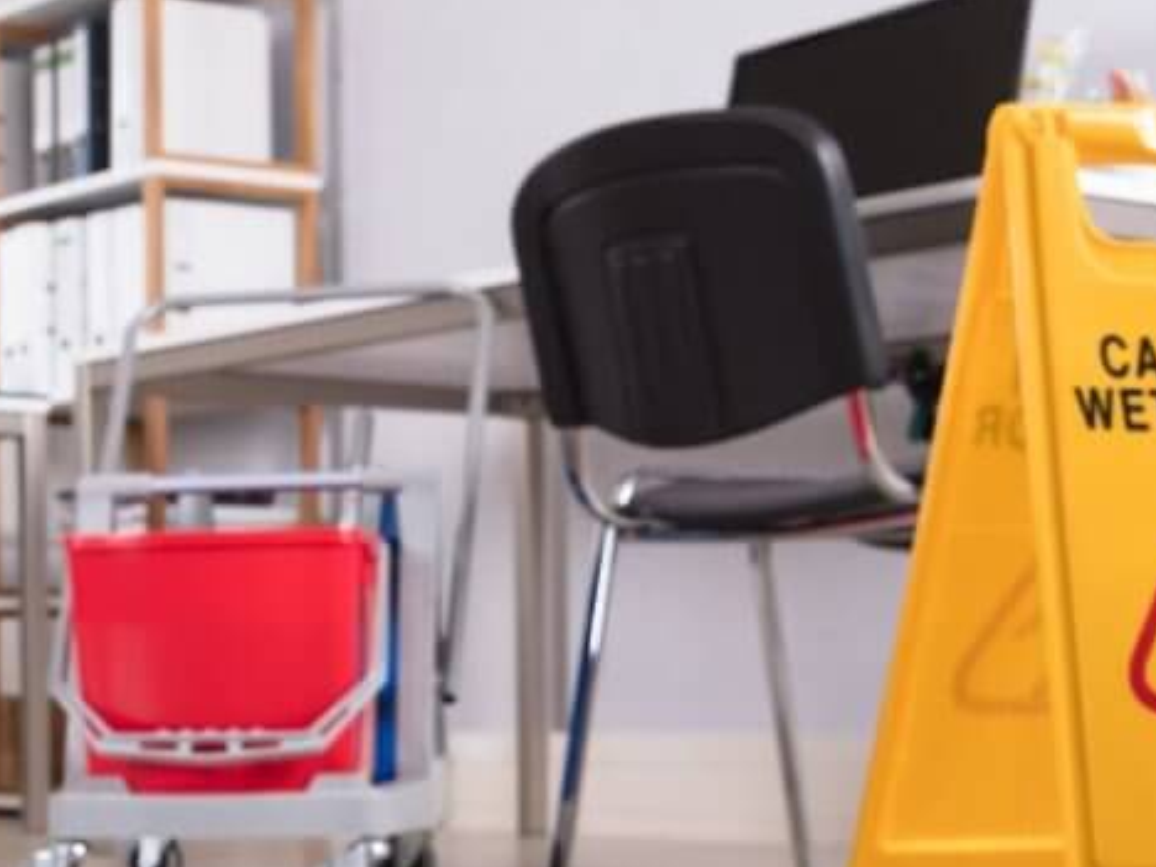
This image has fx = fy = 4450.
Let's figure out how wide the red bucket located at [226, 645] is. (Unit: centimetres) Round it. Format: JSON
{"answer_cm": 27}
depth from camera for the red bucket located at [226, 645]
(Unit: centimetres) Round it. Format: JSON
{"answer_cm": 402}
